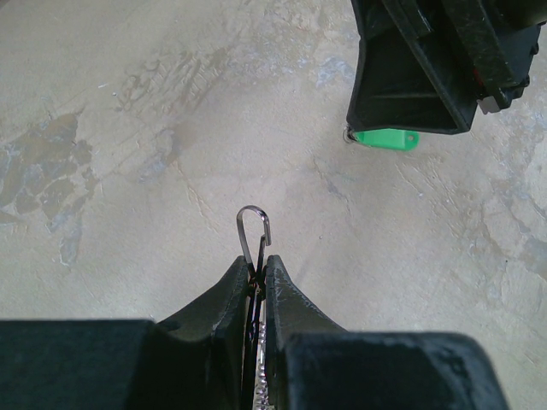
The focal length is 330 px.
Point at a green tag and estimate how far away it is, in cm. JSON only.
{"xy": [390, 138], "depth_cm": 24.6}
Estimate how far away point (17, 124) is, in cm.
25.1
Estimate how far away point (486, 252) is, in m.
0.23
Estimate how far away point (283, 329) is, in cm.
7.2
